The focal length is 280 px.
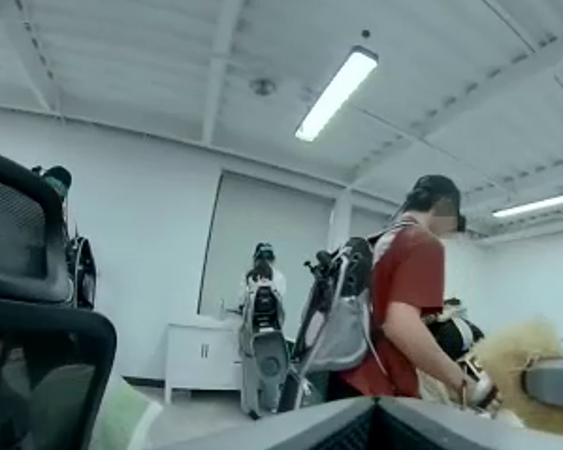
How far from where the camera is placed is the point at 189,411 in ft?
7.324

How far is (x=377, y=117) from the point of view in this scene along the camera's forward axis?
7.538 ft

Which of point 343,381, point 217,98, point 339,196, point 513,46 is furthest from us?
point 339,196

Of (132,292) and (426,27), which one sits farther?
(132,292)

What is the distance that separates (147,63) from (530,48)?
296.2 cm

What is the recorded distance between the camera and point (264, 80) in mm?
1979

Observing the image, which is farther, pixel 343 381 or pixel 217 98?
pixel 217 98

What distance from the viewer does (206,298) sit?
3176 mm

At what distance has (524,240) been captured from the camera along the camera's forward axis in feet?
11.163

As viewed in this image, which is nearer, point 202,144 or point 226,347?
point 226,347

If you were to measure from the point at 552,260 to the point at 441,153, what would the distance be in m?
2.674

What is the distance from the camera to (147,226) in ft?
10.147

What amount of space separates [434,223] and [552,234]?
4.004m

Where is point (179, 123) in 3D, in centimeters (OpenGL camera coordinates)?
(-115.2, 111.8, -320.8)

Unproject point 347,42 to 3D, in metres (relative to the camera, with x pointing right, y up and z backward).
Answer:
(0.389, 1.307, -1.832)

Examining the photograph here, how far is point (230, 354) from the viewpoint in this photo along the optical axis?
2.622 meters

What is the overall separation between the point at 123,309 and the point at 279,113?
248.2 centimetres

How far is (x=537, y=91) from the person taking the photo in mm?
1560

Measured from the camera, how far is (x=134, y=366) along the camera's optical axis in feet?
8.916

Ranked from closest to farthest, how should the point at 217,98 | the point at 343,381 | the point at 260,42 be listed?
the point at 343,381
the point at 260,42
the point at 217,98

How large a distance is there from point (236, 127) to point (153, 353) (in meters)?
2.511

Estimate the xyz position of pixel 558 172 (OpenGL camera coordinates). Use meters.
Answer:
(3.046, 0.727, -2.218)

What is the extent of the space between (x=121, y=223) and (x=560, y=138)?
179.41 inches
